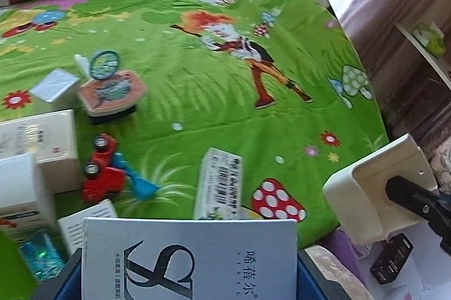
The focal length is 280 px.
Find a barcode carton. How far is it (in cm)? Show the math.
Pixel: (219, 180)
Opposite edges: (198, 183), (242, 183)
Apparent size = 242 - 198 = 44 px
Real size: about 4.1 cm
Distance from the camera = focal length * real size / apparent size = 280 * 4.1 / 44 = 26.1 cm
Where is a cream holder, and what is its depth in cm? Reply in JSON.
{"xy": [378, 194], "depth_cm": 16.6}
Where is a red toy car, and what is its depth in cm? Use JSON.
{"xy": [101, 172], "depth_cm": 21.1}
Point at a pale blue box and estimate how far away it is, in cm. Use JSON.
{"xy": [190, 272], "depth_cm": 9.4}
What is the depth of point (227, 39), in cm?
41.6
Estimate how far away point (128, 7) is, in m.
0.416
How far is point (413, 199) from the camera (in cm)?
14.0
